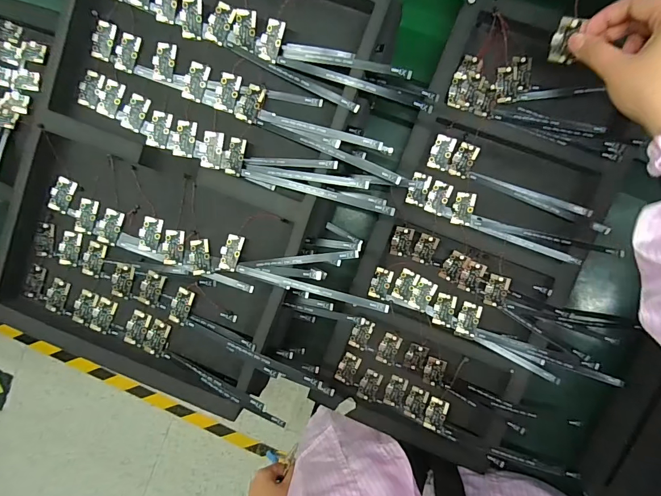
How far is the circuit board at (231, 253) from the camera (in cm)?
38.5
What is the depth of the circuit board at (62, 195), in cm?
40.1
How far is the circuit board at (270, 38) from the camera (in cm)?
35.5
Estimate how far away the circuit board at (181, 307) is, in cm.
39.1
